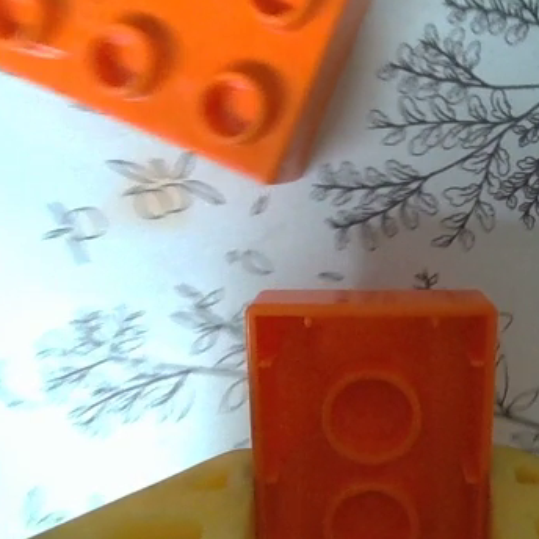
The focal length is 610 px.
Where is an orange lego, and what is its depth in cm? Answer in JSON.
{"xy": [372, 381], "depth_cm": 8.3}
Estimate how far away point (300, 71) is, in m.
0.080
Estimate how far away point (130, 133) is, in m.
0.102
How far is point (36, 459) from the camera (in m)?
0.112
